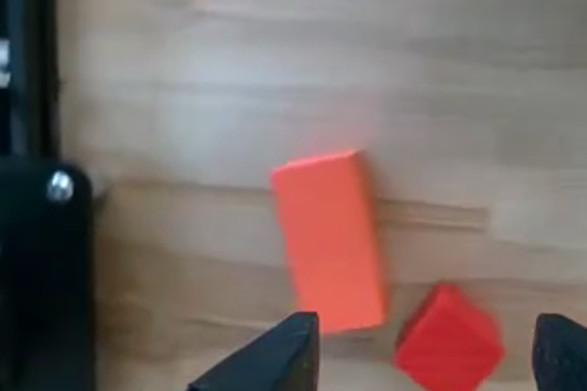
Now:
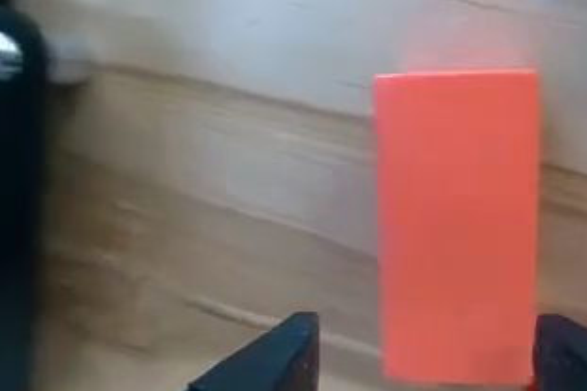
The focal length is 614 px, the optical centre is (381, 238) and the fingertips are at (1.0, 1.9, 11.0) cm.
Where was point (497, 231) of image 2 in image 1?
[346, 240]
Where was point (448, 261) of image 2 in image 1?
[324, 260]
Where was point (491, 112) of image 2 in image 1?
[331, 179]
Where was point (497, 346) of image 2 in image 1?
[359, 302]
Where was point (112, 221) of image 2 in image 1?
[132, 276]
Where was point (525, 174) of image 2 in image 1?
[361, 212]
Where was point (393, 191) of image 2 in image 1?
[288, 228]
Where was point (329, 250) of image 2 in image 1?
[265, 271]
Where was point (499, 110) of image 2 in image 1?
[335, 178]
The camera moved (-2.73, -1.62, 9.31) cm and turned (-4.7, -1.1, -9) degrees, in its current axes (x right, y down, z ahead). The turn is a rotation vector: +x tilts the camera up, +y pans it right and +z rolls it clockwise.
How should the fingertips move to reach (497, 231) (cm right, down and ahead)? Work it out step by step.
Match in image 1: (346, 240)
Lens distortion: small
Without the rotation = (346, 240) rotated by (4.7, 1.1, 9) degrees = (362, 185)
Shift in x = 362 − 497 = -135 px
Pixels from centre = 362 − 381 = -19 px
Depth = (focal length × move right − pixels from centre × move ahead) / shift = (614 × (-2.73) − (-19) × 9.31) / (-135) = (-1676.22 − (-176.89)) / (-135) = -1499.33 / (-135) = 11.1 cm
Right of the camera = (x − centre x) × depth / focal length = (497 − 381) × 11.1 / 614 = 2.1 cm
Down from the camera = (y − centre y) × depth / focal length = (231 − 238) × 11.1 / 614 = -0.1 cm
Offset = (right, down, depth) − fingertips = (2.1, -0.1, 11.1) − (1.0, 1.9, 11.0) = (1.1, -2.0, 0.1) cm
Between the fingers? no
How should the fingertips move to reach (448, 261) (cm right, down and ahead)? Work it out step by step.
Match in image 1: (324, 260)
Lens distortion: small
Without the rotation = (324, 260) rotated by (4.7, 1.1, 9) degrees = (337, 202)
Shift in x = 337 − 448 = -111 px
Pixels from centre = 337 − 381 = -44 px
Depth = (focal length × move right − pixels from centre × move ahead) / shift = (614 × (-2.73) − (-44) × 9.31) / (-111) = (-1676.22 − (-409.64)) / (-111) = -1266.58 / (-111) = 11.4 cm
Right of the camera = (x − centre x) × depth / focal length = (448 − 381) × 11.4 / 614 = 1.2 cm
Down from the camera = (y − centre y) × depth / focal length = (261 − 238) × 11.4 / 614 = 0.4 cm
Offset = (right, down, depth) − fingertips = (1.2, 0.4, 11.4) − (1.0, 1.9, 11.0) = (0.2, -1.5, 0.4) cm
Between the fingers? maybe
